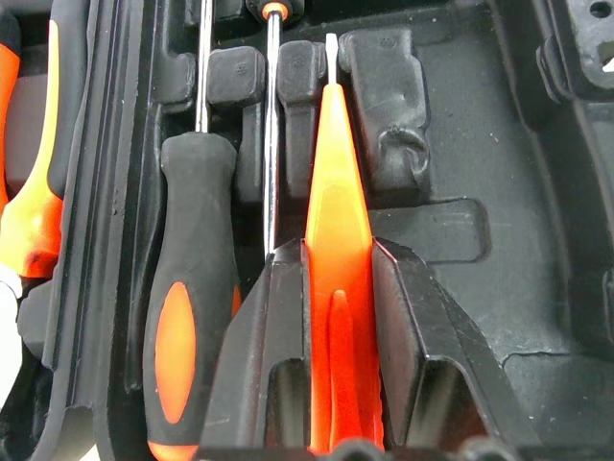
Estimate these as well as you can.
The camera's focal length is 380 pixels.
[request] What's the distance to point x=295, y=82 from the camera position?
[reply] 11 cm
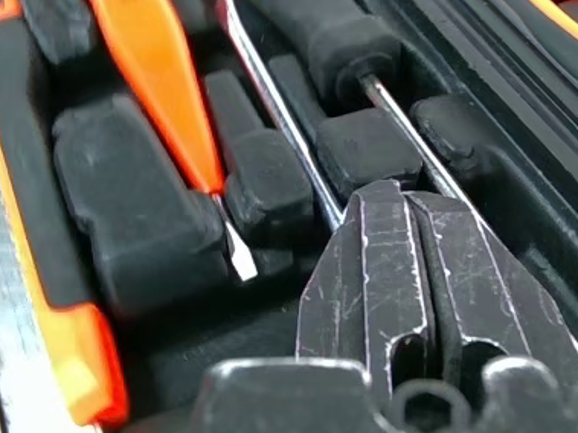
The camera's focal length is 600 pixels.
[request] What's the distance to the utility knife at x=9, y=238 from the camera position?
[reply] 12 cm
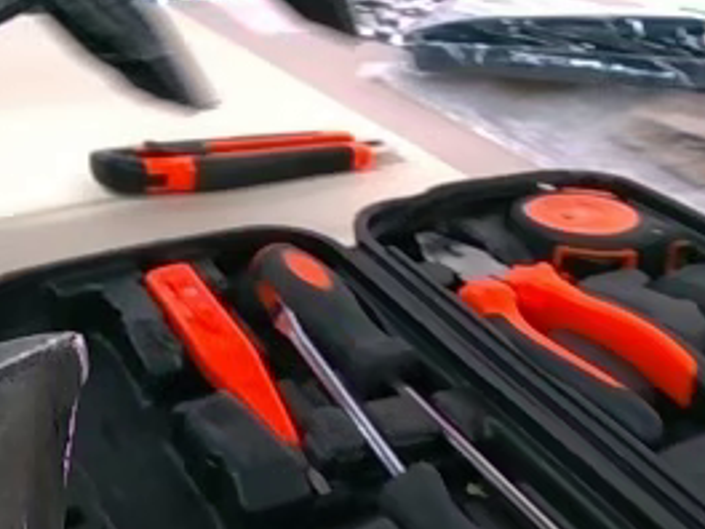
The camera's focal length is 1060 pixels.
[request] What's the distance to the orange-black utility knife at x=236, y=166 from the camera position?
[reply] 52 cm
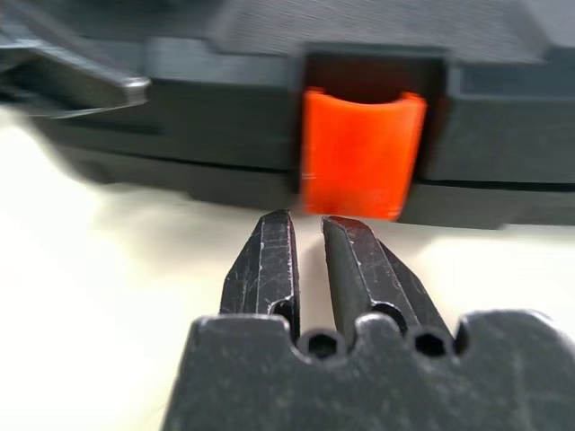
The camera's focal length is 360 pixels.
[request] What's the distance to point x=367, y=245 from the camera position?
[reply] 8 cm
